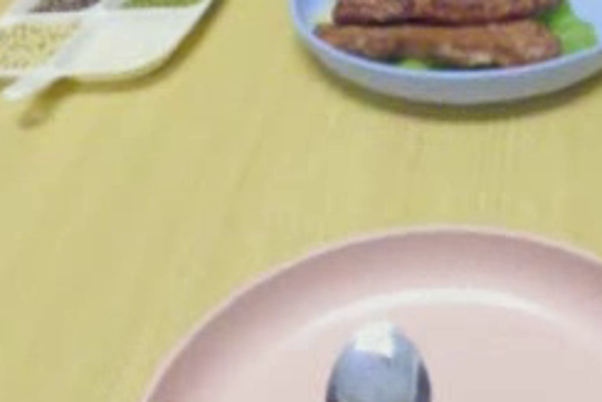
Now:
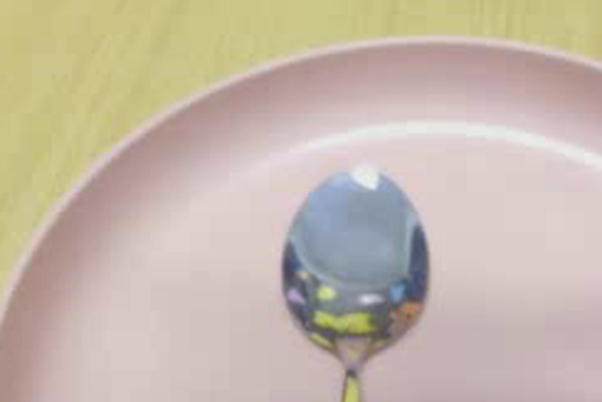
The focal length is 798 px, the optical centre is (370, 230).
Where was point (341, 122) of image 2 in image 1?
[369, 291]
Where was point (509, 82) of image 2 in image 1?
[490, 257]
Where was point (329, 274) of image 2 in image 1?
out of view
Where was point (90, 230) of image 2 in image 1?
[192, 379]
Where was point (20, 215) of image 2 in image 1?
[135, 361]
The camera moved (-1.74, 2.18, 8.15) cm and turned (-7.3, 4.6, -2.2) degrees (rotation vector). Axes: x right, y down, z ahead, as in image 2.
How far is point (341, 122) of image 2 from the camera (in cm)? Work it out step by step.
In image 1: (369, 291)
Lens distortion: too large to triangulate
Depth ≈ 21.4 cm
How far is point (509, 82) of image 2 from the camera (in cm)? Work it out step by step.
In image 1: (490, 257)
Lens distortion: too large to triangulate
Depth ≈ 21.3 cm
